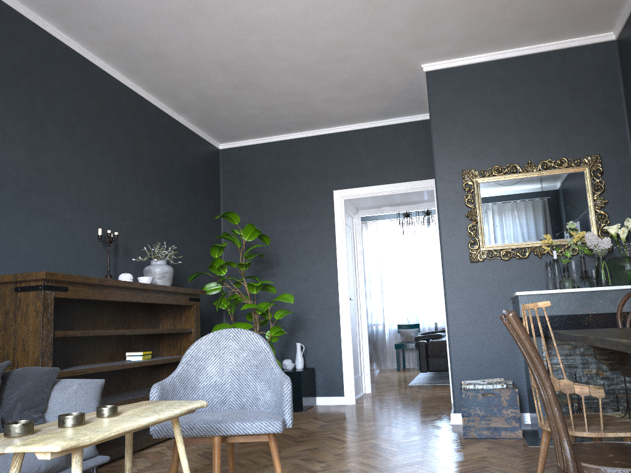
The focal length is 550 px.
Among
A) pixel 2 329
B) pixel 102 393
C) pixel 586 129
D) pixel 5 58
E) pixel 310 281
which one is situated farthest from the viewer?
pixel 310 281

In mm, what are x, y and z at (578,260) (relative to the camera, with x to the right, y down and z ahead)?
(1928, 114, 3999)

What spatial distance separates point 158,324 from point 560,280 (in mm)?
3313

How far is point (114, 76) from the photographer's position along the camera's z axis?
457 cm

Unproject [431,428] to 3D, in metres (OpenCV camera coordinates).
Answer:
(0.88, 1.39, 4.13)

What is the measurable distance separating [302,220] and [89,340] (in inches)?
110

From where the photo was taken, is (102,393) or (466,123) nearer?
(102,393)

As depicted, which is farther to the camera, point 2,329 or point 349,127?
point 349,127

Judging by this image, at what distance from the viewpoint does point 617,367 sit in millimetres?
2376

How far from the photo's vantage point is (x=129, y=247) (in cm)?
456

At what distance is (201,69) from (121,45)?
0.69 metres

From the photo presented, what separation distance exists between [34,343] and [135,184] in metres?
2.04

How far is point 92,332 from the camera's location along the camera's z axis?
344cm

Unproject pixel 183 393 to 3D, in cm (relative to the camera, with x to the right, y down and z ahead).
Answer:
(-64, 72, 265)

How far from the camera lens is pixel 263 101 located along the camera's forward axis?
5.32 meters

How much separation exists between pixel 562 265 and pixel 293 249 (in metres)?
2.86

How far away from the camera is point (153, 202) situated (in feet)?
16.3

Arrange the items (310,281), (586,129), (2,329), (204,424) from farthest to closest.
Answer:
1. (310,281)
2. (586,129)
3. (2,329)
4. (204,424)

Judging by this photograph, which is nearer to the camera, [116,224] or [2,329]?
[2,329]

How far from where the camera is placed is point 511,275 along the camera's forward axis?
170 inches

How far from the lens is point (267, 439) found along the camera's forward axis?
8.24 feet

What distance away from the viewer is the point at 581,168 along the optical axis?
14.0 feet

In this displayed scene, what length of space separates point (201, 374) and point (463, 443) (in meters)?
1.88
